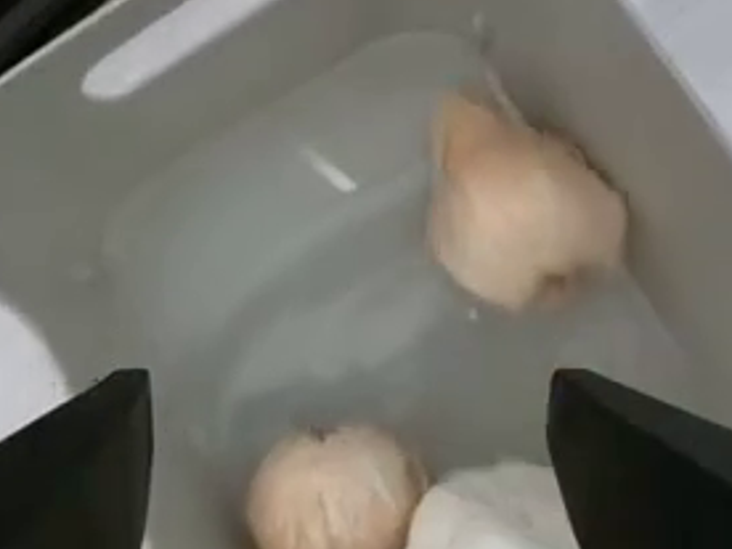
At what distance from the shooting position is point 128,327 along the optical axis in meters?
0.24

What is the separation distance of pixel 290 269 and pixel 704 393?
113mm

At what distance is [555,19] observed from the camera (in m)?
0.20

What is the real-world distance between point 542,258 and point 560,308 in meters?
0.04

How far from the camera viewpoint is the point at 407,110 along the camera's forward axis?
242 millimetres

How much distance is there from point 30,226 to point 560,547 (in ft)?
0.44

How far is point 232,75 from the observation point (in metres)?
0.22

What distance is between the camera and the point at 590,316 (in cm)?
23.2

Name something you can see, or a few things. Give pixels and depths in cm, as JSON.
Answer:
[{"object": "light grey basket", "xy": [213, 14], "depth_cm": 21.1}]

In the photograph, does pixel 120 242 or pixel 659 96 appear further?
pixel 120 242

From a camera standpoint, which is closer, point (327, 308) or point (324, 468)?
point (324, 468)

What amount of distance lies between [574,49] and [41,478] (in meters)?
0.16

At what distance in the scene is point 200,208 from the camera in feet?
0.80

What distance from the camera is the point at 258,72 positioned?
22.6 cm

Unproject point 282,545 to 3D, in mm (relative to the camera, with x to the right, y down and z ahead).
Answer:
(-20, 63, 198)

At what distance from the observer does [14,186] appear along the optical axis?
0.609 feet

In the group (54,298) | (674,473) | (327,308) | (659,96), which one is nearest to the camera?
(674,473)

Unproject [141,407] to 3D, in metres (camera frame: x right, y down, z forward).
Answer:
(-0.026, 0.015, 0.097)
